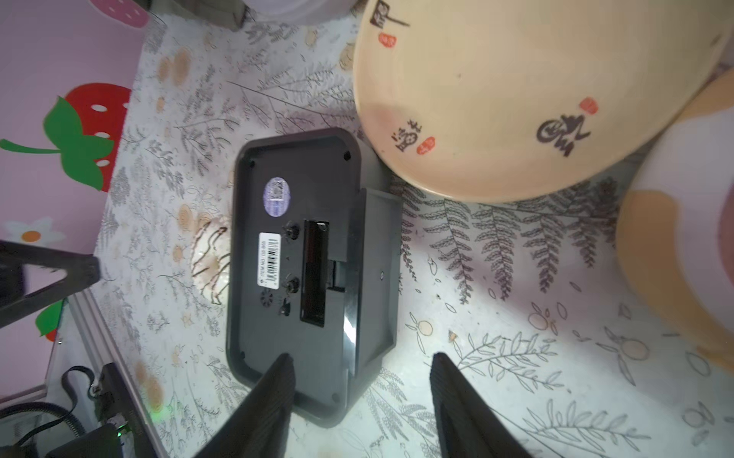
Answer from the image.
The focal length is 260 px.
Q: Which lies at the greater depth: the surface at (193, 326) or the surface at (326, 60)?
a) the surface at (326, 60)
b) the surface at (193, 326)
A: b)
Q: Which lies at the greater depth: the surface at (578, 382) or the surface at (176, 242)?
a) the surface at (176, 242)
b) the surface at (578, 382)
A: a)
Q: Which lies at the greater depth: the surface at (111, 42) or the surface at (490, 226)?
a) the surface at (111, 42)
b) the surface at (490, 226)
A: a)
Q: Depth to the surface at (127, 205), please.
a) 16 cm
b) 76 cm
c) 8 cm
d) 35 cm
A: d)
